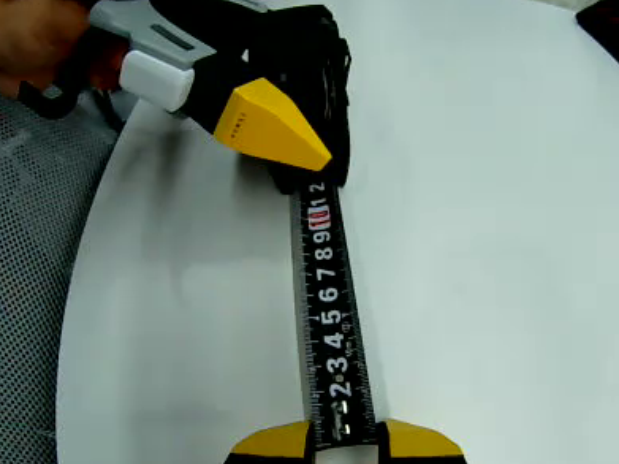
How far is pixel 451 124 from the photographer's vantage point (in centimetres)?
20.6

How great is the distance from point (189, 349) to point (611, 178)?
29.0 centimetres

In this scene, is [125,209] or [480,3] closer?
[125,209]

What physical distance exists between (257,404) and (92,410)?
10.2cm

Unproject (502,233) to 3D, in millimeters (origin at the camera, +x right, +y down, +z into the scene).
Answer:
(103, 0, 158)

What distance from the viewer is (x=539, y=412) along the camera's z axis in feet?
0.35

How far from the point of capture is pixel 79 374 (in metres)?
0.15

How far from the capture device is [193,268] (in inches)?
6.95

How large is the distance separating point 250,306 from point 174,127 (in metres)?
0.18

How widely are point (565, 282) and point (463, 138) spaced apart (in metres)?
0.11

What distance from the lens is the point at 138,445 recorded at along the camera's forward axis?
127mm

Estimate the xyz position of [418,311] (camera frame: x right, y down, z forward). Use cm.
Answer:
(5.0, 3.6, 14.5)

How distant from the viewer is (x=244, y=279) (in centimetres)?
16.8

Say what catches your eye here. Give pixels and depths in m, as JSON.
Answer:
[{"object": "blade", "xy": [325, 330], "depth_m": 0.118}]

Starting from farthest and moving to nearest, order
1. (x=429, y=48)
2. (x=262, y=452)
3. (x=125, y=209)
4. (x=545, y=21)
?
(x=545, y=21) > (x=429, y=48) > (x=125, y=209) > (x=262, y=452)

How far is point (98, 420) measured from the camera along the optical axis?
0.444ft

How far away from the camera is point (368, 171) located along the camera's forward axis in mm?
193

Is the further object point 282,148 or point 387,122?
point 387,122
